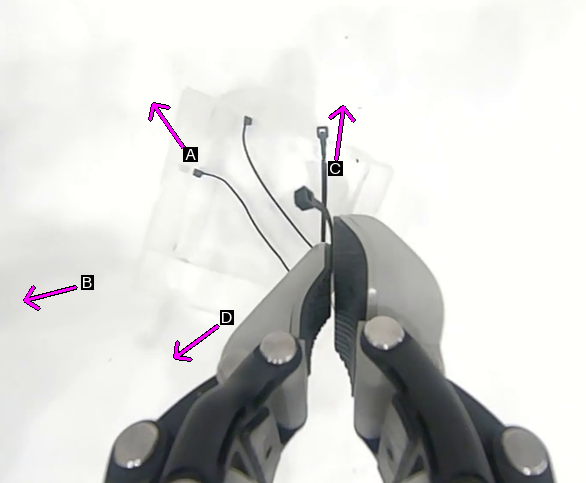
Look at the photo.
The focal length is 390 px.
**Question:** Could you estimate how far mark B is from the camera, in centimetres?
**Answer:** 23.1 cm, roughly.

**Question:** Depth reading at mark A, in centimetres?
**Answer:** Mark A sits about 19.9 cm away.

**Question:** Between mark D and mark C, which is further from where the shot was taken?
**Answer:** Farther: mark D

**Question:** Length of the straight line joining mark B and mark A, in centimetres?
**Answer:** Close to 13.1 cm.

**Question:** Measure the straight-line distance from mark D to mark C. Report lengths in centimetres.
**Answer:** It comes to 17.2 cm.

